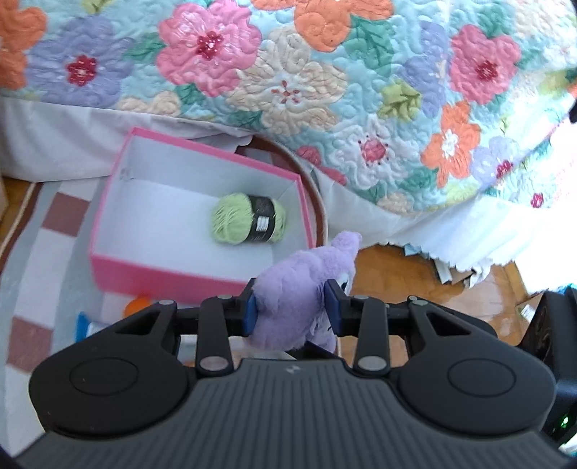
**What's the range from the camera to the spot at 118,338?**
About 2.5 inches.

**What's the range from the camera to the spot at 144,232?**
About 14.2 inches.

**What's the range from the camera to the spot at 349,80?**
About 12.4 inches.

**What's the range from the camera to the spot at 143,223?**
About 14.5 inches.

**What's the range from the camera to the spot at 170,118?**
About 14.7 inches.

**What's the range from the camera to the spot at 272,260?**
About 18.0 inches.

